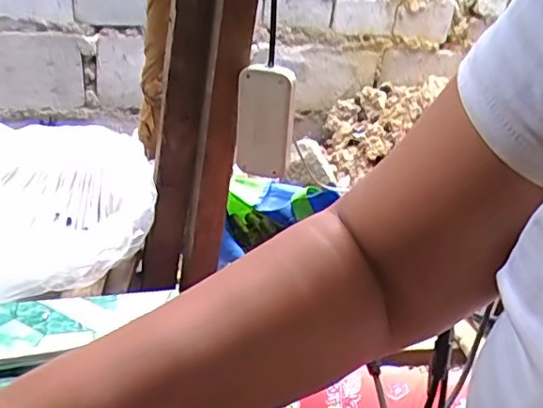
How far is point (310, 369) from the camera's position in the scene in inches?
11.88

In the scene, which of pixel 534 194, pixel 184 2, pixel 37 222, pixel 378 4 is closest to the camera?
pixel 534 194

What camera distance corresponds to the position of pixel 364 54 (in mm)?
1676

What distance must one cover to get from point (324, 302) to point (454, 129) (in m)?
0.111

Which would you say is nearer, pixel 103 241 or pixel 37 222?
pixel 103 241

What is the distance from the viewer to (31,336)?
423 millimetres

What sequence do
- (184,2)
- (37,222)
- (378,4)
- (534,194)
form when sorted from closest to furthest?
(534,194) → (184,2) → (37,222) → (378,4)

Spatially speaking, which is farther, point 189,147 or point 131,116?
point 131,116

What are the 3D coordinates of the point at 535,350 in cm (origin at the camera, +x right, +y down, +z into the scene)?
(11.1, 6.1, 23.6)

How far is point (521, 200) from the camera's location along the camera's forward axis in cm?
27.1

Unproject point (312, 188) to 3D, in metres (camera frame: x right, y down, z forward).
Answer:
(0.060, -0.023, 0.819)

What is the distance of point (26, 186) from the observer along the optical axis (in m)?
0.714

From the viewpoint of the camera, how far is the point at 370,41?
5.433 ft

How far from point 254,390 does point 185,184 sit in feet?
1.510

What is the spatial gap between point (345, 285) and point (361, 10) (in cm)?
144.0

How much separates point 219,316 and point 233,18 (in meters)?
0.387

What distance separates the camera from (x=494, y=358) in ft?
0.855

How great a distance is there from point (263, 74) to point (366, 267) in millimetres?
324

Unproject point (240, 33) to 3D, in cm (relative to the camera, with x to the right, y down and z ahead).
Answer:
(-3.2, -17.5, 57.5)

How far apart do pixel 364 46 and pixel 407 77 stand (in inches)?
6.98

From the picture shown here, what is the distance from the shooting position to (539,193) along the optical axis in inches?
10.45

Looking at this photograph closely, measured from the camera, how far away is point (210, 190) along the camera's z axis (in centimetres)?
66.4
